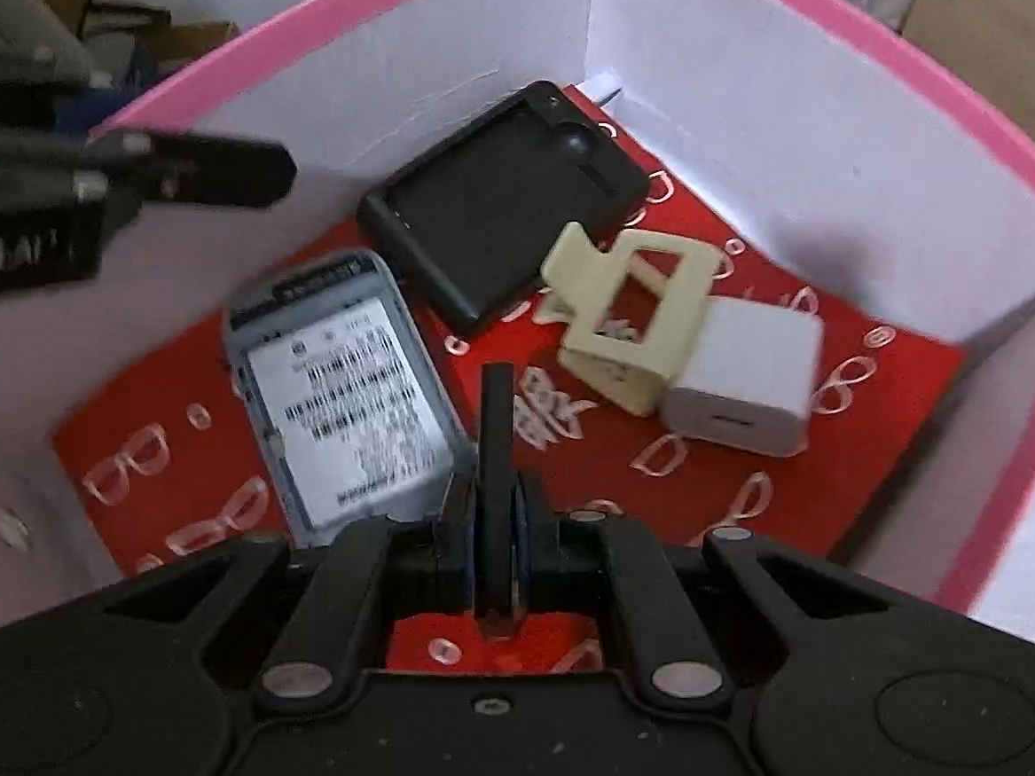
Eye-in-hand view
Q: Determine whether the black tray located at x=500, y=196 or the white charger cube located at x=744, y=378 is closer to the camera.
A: the white charger cube
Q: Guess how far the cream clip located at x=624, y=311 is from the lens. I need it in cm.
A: ~20.7 centimeters
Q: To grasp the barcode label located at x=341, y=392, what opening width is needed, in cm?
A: ~4.6 centimeters
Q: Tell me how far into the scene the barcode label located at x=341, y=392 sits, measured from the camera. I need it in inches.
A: ~8.0 inches
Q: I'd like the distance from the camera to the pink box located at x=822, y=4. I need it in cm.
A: ~16.2 centimeters
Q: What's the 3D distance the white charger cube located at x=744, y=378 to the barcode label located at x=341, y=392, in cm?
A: ~12.3 centimeters
